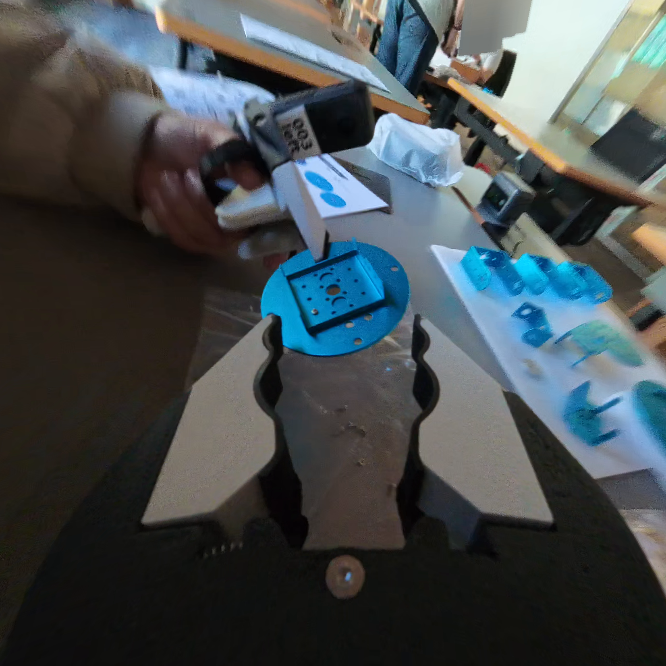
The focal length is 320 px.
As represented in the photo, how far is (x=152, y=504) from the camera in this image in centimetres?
6.4

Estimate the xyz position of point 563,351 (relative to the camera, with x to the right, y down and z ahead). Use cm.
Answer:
(26.8, 2.2, 35.7)

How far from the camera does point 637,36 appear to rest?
352.6 centimetres

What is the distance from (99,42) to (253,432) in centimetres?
35.4

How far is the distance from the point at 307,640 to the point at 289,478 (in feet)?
0.491

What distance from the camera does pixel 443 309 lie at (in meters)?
0.349

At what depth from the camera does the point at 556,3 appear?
431.3 centimetres

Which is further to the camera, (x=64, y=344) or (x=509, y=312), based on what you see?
(x=509, y=312)

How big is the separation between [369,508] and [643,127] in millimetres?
2666

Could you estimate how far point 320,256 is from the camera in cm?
18.7

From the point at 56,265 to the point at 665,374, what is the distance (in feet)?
2.161

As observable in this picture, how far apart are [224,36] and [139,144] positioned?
832 mm

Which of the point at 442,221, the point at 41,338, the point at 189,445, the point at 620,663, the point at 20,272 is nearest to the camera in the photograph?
the point at 620,663

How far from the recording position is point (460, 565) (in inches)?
1.86

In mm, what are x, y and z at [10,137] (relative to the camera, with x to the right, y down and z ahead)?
(-227, -137, 254)

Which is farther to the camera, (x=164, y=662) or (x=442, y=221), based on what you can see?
(x=442, y=221)

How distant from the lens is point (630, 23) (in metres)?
3.577

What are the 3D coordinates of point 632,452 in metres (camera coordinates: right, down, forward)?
(0.280, 0.112, 0.279)

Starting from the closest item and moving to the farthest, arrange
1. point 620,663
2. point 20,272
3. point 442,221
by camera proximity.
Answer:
point 620,663 → point 20,272 → point 442,221

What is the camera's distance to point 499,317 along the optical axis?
1.195 ft

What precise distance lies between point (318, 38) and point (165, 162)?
4.723ft

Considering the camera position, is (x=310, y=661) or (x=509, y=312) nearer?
(x=310, y=661)

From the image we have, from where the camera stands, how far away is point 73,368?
0.197 m
